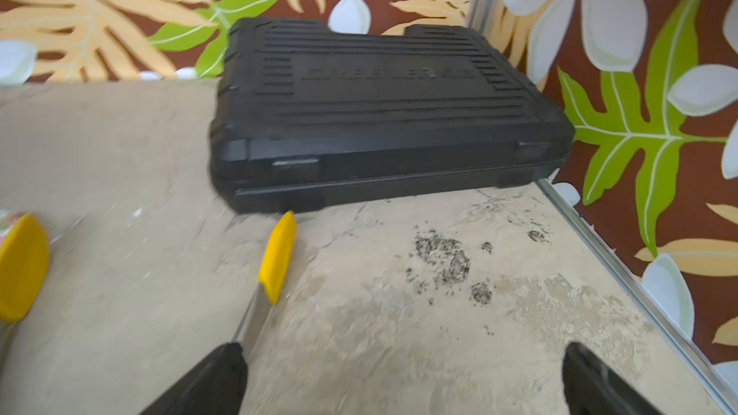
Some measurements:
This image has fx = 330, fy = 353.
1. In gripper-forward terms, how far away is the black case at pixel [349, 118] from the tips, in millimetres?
Roughly 225 millimetres ahead of the tips.
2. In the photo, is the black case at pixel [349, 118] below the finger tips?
No.
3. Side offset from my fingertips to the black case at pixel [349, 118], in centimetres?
Best guess: 5 centimetres left.
